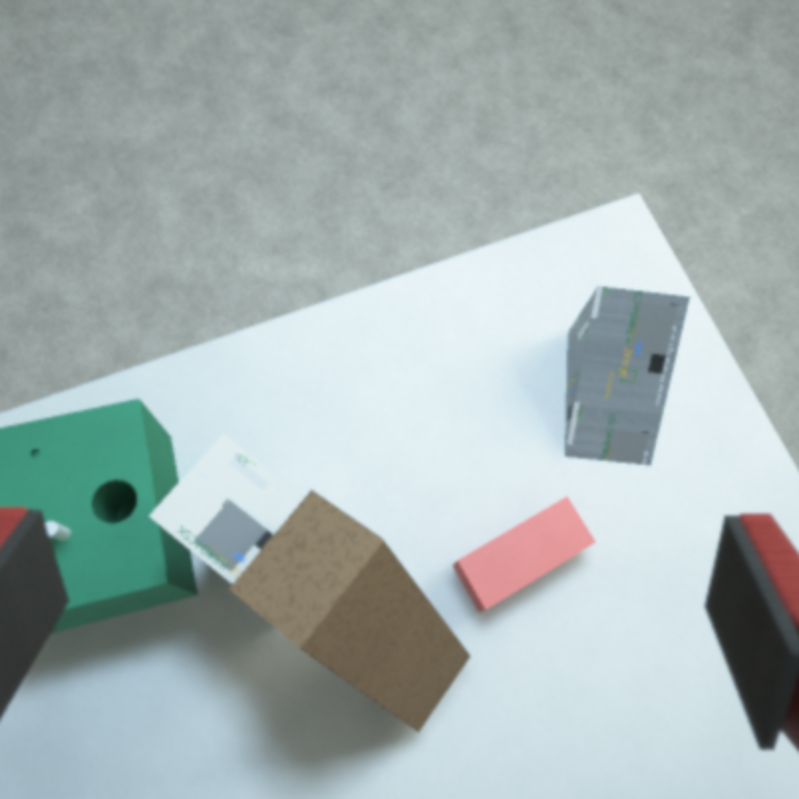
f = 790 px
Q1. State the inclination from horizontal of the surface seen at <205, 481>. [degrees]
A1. 0

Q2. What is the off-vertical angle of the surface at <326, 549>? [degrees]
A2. 67

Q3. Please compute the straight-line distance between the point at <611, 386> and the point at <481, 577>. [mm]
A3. 130

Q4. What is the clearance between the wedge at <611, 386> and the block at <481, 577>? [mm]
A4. 28

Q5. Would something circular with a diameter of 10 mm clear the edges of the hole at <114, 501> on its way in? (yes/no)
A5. Yes.

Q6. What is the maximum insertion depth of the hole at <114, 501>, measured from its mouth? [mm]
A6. 40

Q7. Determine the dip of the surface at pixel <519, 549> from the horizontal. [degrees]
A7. 0

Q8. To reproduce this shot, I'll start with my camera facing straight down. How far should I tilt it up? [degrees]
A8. 18

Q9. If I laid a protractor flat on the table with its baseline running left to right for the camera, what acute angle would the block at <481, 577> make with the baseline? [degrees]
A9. 29

